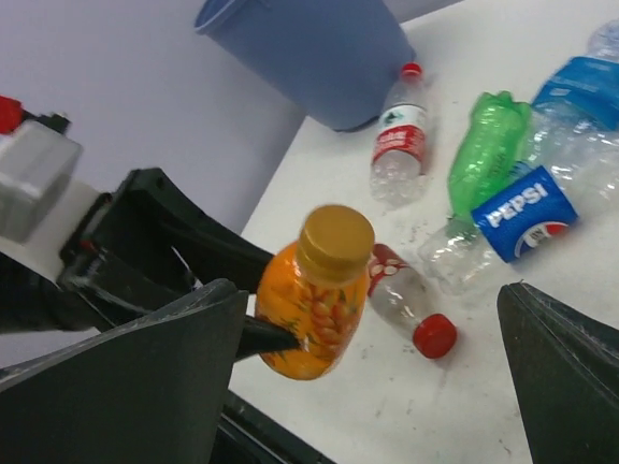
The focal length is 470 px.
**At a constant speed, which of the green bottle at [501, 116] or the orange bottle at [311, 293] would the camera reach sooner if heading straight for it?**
the orange bottle

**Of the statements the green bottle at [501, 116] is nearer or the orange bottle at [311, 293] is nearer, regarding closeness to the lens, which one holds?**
the orange bottle is nearer

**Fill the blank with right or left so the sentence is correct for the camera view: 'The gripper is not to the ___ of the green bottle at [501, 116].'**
right

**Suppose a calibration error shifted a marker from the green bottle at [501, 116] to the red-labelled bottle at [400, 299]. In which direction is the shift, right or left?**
left

